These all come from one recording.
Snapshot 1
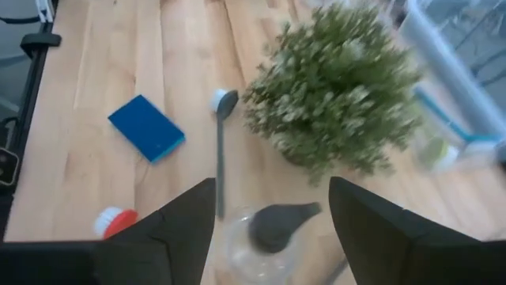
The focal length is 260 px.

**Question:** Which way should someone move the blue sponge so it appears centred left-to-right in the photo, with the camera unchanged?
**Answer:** Right

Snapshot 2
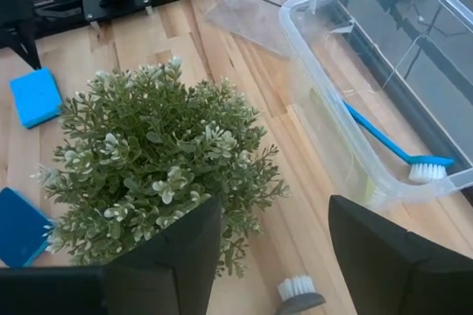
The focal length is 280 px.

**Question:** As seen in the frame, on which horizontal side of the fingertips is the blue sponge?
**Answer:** Left

